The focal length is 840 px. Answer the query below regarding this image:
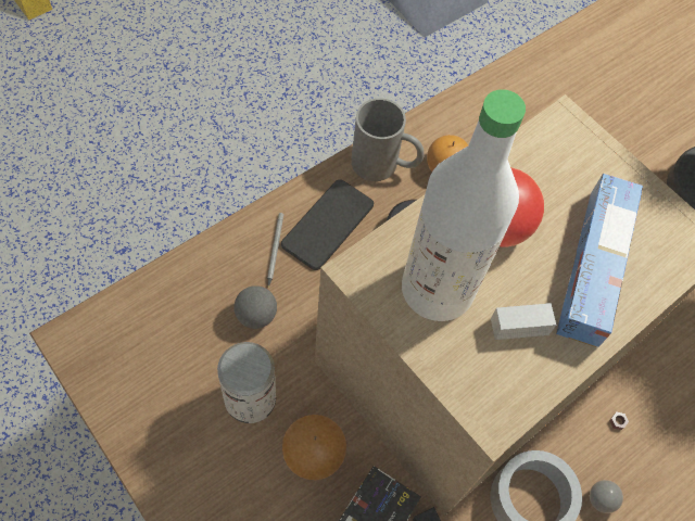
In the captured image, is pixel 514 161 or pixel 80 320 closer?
pixel 514 161

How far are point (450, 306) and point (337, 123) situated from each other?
152.6cm

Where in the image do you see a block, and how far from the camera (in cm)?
(522, 321), 81.8 cm

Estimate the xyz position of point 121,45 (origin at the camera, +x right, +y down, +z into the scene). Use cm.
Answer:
(-63.3, -60.3, 235.1)

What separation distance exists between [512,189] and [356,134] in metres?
0.530

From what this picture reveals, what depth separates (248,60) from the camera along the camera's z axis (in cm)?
235.3

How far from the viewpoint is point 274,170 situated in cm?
219.3

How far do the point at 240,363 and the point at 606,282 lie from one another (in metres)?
0.419

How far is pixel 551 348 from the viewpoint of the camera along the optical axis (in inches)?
32.94

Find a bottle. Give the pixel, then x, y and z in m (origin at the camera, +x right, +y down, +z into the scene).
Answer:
(465,215), at (0.094, -0.036, 0.669)

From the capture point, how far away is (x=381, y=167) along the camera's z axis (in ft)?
3.973

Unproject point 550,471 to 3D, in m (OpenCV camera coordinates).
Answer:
(0.251, 0.262, 1.041)

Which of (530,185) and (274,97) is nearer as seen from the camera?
(530,185)

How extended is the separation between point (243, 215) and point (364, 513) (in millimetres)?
463

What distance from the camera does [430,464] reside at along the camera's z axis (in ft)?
3.122

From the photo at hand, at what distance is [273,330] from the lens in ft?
3.698

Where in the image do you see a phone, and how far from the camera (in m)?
[327,225], 1.195 m

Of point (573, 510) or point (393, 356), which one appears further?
point (573, 510)

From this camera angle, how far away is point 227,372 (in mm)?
969

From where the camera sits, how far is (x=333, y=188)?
122.4cm

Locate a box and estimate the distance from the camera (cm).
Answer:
(599, 262), 83.8 cm
